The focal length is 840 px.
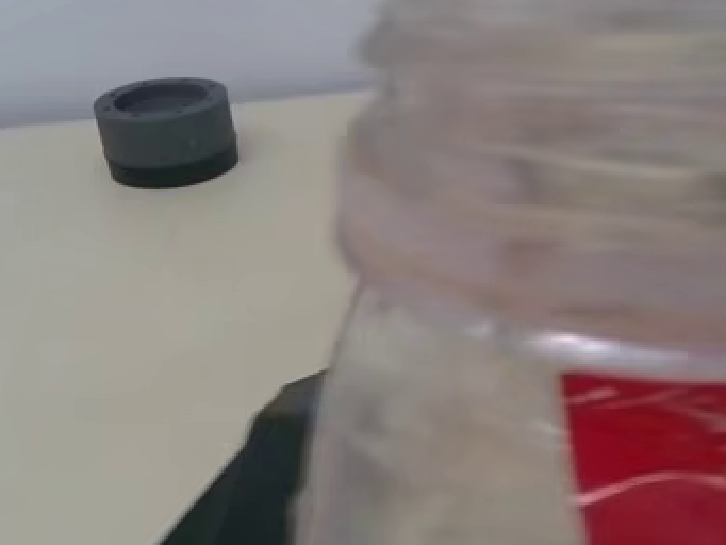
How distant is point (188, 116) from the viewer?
0.45 metres

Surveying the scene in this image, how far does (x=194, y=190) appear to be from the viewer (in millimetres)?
448

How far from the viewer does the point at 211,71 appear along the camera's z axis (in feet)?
1.81

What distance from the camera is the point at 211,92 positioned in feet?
1.53

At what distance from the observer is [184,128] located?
449 mm
